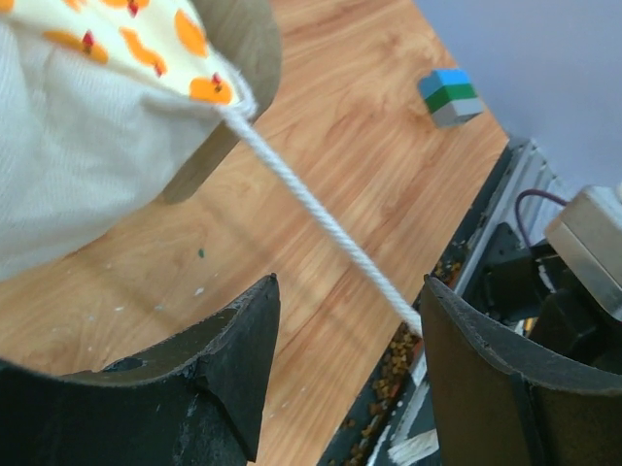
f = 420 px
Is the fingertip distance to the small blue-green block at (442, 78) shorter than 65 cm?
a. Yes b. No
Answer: a
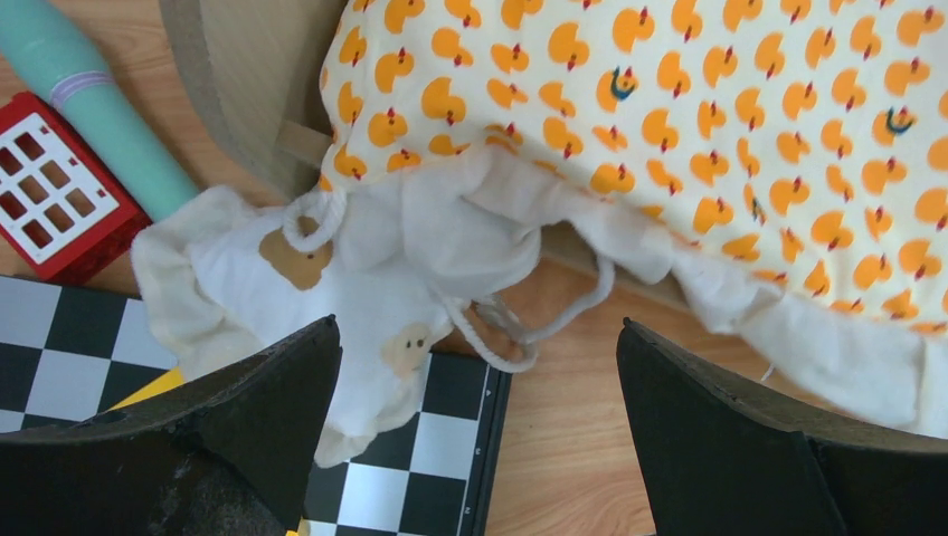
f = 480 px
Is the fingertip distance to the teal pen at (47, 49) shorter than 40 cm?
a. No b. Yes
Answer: b
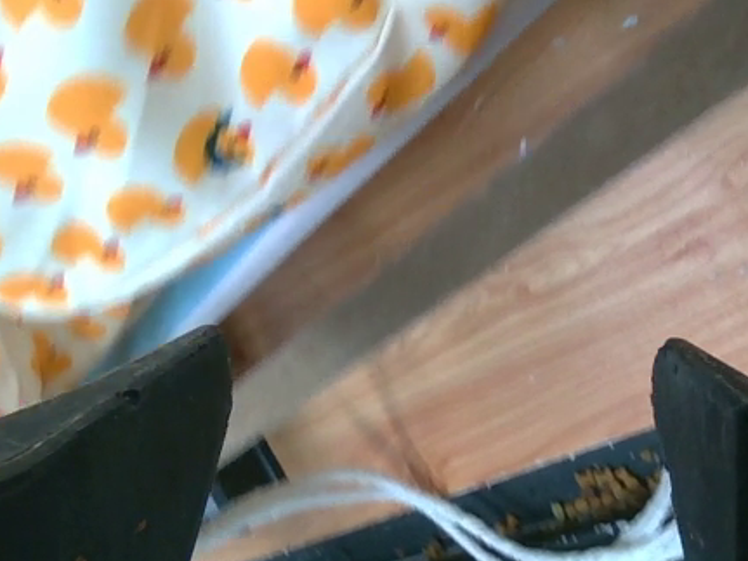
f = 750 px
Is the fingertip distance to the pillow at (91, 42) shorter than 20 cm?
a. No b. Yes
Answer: b
